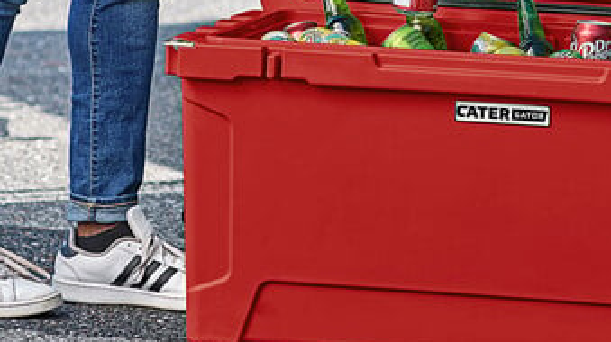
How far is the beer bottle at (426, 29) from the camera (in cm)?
614.4
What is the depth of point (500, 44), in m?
6.004
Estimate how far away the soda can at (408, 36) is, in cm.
604.5
